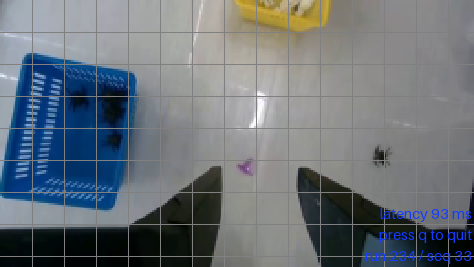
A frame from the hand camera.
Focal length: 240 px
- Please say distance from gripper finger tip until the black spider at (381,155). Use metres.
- roughly 0.325 m
